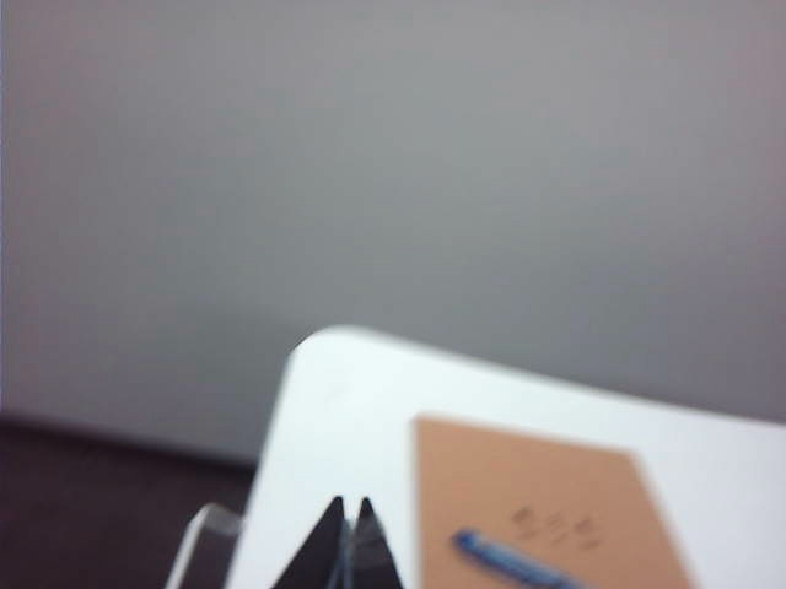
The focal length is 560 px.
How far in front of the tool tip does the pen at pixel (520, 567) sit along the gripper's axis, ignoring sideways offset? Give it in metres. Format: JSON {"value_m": 0.146}
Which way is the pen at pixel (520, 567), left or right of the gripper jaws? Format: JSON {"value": "right"}
